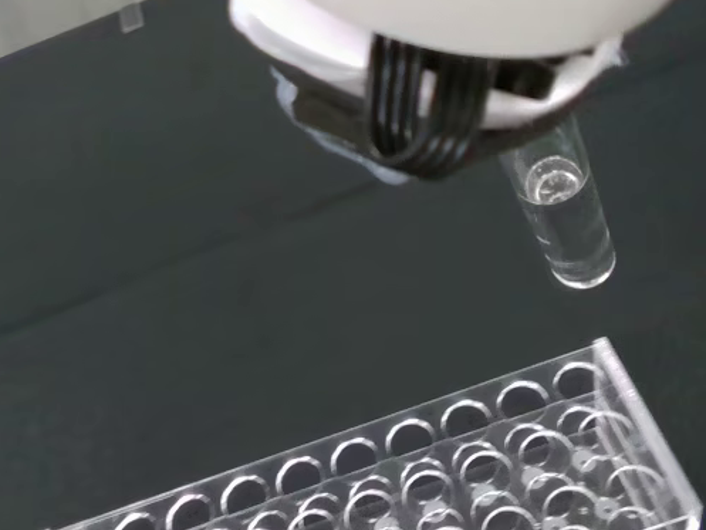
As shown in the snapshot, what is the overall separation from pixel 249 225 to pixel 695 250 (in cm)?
26.5

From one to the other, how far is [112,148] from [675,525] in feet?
1.553

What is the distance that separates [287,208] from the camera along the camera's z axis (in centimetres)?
56.1

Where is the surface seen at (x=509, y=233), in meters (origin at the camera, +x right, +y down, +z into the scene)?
(0.090, -0.018, 0.505)

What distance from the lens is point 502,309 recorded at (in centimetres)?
47.2

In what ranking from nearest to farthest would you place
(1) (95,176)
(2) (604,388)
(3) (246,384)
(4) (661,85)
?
(2) (604,388)
(3) (246,384)
(4) (661,85)
(1) (95,176)

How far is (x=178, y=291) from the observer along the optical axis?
1.756 ft

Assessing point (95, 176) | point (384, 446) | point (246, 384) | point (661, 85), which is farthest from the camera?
point (95, 176)

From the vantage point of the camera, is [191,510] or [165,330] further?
[165,330]

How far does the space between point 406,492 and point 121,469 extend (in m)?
0.159

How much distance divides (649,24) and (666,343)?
259mm

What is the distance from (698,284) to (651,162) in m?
0.093

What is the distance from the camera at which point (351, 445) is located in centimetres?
40.3

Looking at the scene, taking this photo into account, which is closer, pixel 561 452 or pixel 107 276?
pixel 561 452

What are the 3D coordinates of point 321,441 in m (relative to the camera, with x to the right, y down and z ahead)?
(-0.014, 0.080, 0.391)

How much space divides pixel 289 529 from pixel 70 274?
25.2 cm

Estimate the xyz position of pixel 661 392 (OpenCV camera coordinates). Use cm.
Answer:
(14.7, 6.1, 41.9)

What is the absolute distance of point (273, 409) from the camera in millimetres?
463

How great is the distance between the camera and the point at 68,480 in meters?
0.463

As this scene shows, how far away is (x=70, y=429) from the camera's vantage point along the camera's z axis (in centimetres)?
48.5

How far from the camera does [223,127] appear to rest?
63.1 cm

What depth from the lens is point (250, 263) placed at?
0.537 metres

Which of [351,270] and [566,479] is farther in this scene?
[351,270]
